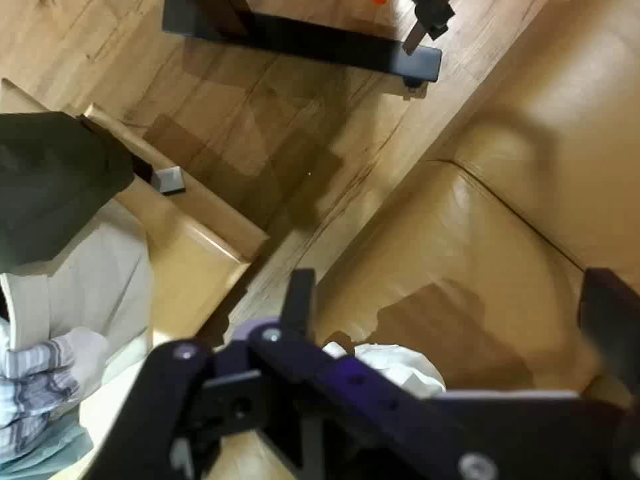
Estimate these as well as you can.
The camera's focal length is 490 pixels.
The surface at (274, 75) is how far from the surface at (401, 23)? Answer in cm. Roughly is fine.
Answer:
35 centimetres
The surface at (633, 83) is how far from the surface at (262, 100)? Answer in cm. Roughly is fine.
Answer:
84 centimetres
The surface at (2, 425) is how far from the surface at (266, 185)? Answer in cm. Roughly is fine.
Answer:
88 centimetres
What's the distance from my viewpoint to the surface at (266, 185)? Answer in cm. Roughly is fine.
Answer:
132 centimetres
